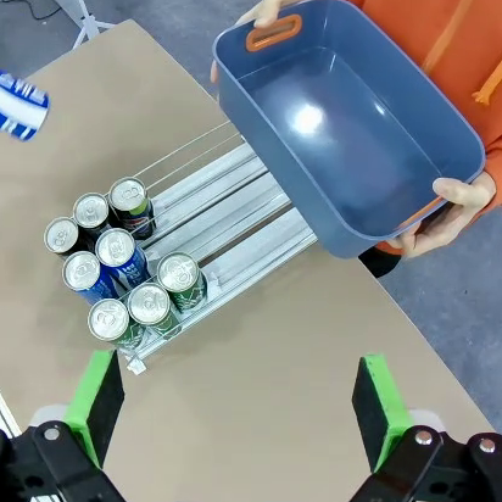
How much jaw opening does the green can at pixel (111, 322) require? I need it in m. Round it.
0.05
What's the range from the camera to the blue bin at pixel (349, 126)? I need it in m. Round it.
0.53
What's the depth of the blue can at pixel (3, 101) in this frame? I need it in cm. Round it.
34
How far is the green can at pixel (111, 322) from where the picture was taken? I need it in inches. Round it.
20
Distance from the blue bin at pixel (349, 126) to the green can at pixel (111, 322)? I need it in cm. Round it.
38
